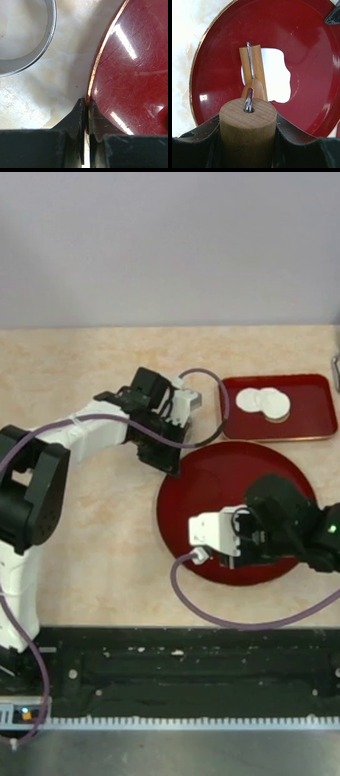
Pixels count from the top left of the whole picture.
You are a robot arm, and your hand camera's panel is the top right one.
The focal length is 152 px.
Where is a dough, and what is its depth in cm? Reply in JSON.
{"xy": [277, 75], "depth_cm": 25.1}
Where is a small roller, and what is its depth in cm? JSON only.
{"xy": [251, 63], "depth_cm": 20.9}
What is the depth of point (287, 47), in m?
0.252
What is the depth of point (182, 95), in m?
0.212
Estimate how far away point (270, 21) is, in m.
0.231
